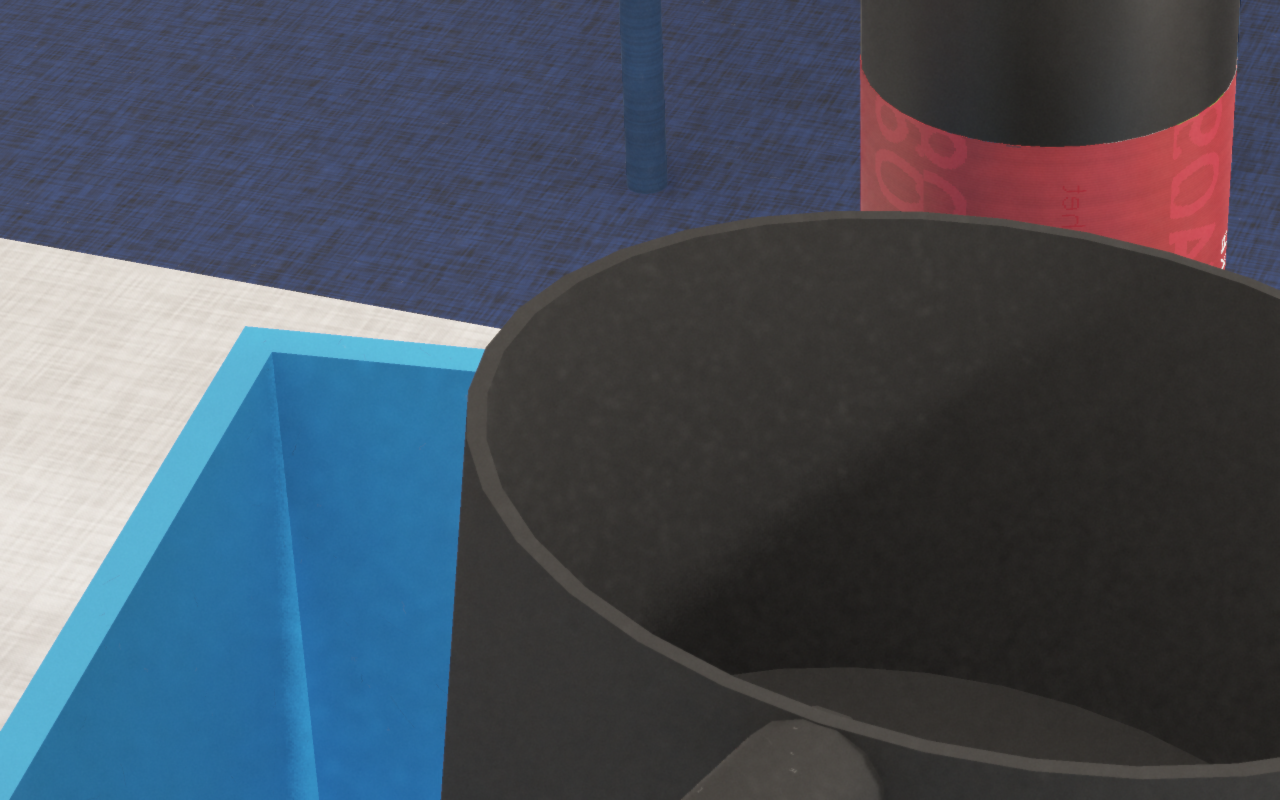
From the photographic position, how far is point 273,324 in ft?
3.176

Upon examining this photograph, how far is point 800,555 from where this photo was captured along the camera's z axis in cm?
67.2

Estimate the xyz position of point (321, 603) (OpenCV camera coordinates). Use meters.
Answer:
(-0.065, 0.042, 0.762)

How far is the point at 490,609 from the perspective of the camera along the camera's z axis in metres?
0.552

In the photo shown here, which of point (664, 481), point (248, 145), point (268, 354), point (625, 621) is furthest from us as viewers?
point (248, 145)

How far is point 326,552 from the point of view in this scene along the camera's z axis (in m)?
0.754

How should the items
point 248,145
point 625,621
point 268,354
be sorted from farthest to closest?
point 248,145 → point 268,354 → point 625,621

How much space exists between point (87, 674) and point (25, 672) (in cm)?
20.4

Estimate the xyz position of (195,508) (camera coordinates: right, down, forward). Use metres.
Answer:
(-0.083, 0.020, 0.694)

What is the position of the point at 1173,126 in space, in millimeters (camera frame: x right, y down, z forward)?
(105, -54, 731)

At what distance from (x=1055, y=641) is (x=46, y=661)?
0.595ft

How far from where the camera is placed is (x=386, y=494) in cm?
74.3

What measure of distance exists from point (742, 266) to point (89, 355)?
35.8cm

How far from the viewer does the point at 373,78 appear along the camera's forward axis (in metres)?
2.679

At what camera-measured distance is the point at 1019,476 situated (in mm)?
667

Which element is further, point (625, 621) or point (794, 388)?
point (794, 388)

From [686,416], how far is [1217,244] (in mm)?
163

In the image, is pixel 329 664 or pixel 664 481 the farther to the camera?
pixel 329 664

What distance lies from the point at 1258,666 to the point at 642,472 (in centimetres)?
11.4

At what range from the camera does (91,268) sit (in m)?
0.995

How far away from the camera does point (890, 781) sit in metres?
0.505

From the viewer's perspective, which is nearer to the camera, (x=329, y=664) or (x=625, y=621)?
(x=625, y=621)

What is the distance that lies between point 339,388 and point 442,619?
57 millimetres
